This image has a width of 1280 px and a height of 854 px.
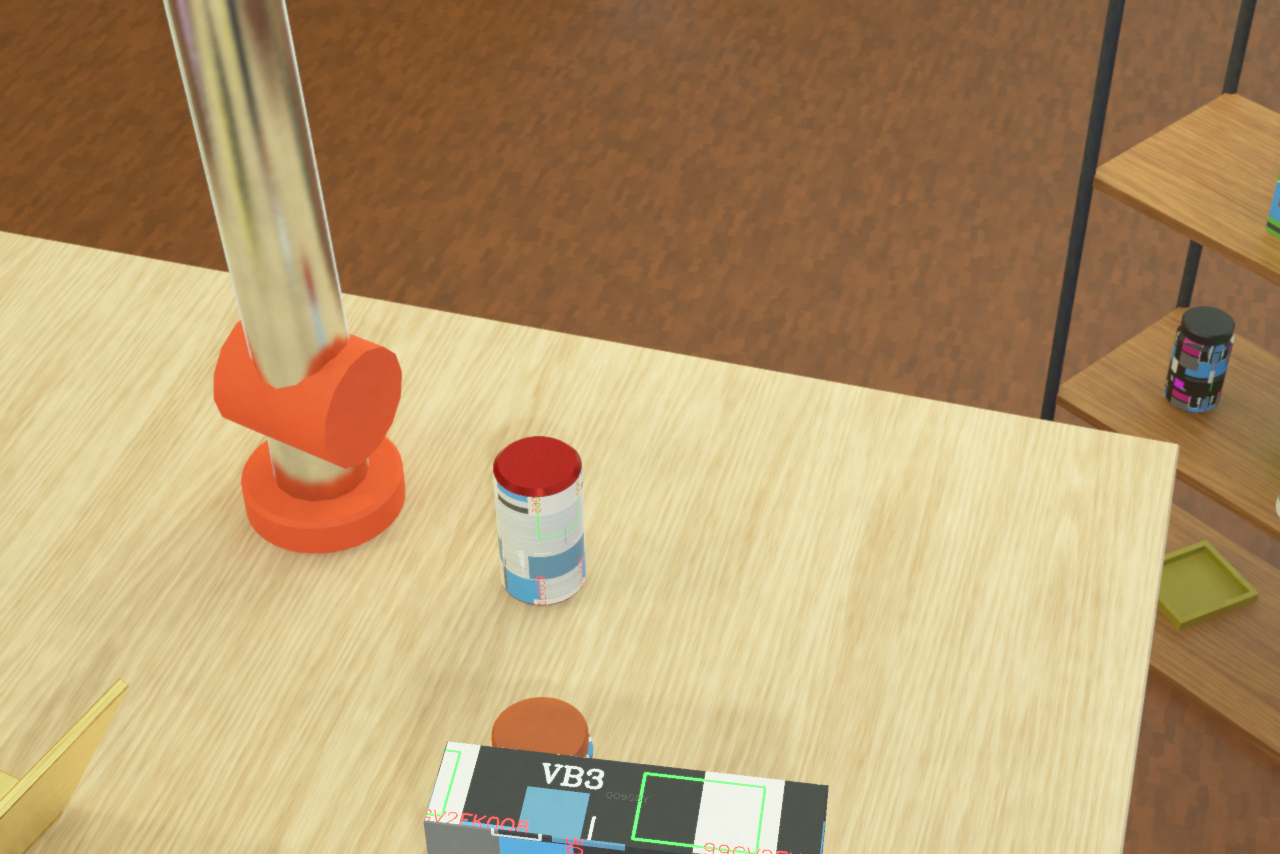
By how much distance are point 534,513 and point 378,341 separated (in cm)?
37.9

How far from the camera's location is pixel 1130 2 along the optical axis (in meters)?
3.579

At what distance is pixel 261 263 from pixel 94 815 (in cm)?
40.0

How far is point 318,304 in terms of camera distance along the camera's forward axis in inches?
56.17

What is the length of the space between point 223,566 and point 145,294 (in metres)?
0.376

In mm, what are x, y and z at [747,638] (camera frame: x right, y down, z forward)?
(81, 159, 1480)

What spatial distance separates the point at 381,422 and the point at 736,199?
5.464ft

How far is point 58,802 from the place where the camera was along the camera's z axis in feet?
4.297

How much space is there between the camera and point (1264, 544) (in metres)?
2.520

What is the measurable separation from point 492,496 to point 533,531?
6.17 inches

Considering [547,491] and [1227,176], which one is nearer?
[547,491]

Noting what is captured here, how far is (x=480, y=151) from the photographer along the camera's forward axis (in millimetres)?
3226

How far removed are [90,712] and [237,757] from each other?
22.1 cm

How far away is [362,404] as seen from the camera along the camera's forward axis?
1.494 m

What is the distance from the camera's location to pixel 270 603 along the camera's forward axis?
59.53 inches

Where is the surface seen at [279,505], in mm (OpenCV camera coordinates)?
(-283, 62, 1544)

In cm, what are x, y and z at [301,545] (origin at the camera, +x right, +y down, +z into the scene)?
(-26.5, 9.3, 154.2)

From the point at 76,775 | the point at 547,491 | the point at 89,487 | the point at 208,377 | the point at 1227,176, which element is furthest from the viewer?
the point at 1227,176

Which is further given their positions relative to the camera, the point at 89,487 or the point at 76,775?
the point at 89,487

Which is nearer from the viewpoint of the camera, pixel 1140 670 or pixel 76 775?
pixel 76 775

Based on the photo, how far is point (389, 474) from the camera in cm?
157.0

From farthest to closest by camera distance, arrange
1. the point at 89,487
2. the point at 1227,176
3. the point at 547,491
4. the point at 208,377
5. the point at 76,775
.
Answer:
the point at 1227,176
the point at 208,377
the point at 89,487
the point at 547,491
the point at 76,775

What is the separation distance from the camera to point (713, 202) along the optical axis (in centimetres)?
310.9
